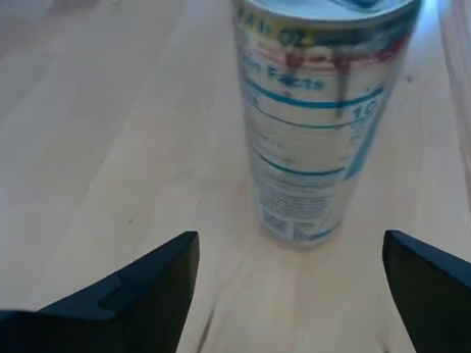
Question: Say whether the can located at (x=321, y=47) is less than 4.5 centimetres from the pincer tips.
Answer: no

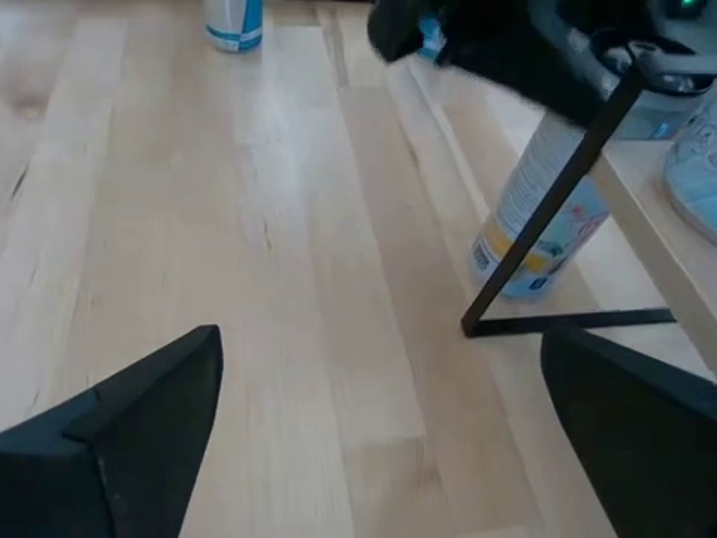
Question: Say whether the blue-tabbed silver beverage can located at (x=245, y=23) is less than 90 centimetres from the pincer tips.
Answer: yes

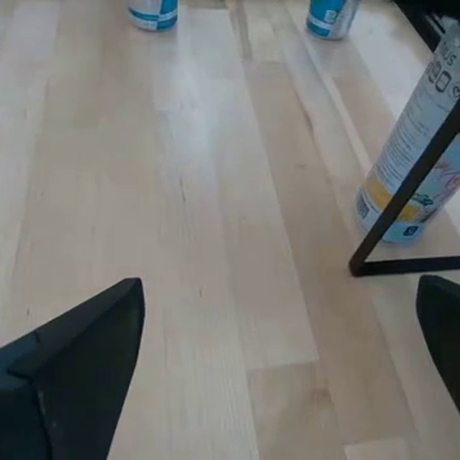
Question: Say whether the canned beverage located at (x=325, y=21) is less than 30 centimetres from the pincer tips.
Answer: no

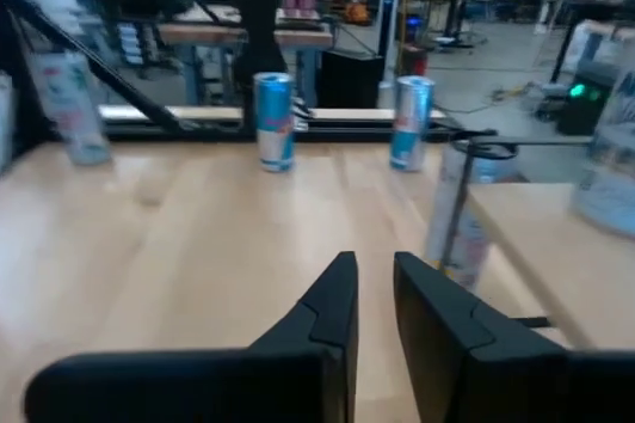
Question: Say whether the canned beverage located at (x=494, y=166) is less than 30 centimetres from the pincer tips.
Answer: yes

